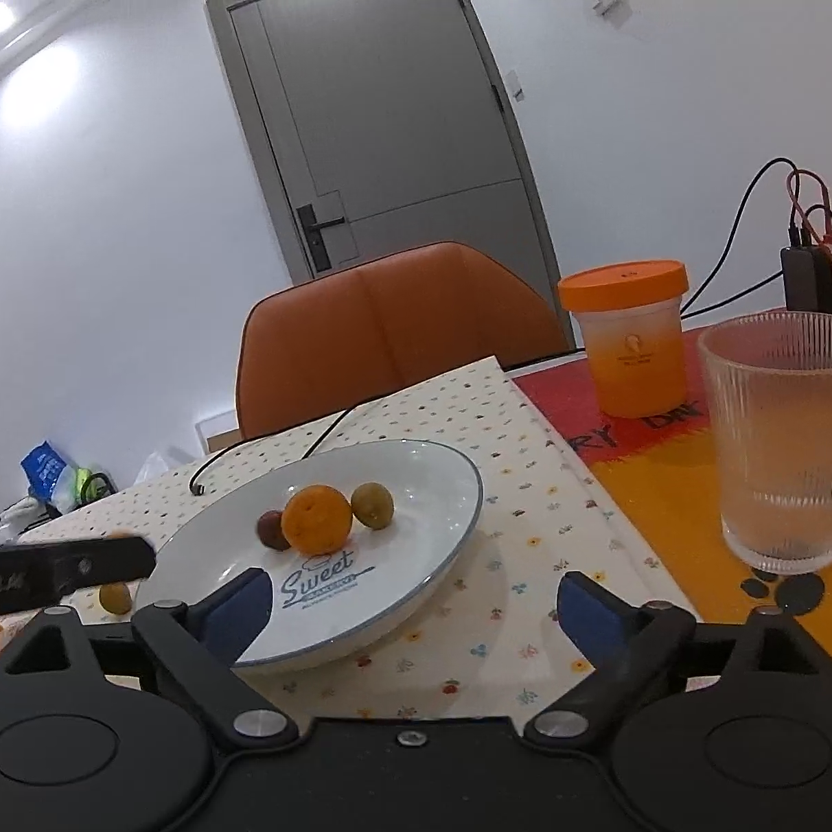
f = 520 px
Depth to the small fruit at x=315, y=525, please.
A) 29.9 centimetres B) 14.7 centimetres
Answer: A) 29.9 centimetres
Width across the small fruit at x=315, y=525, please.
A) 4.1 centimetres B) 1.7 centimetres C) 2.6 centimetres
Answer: A) 4.1 centimetres
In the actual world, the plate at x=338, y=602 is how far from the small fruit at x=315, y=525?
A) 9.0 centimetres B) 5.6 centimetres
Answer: B) 5.6 centimetres
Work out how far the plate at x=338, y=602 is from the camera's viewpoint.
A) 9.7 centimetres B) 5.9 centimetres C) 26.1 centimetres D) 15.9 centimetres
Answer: C) 26.1 centimetres
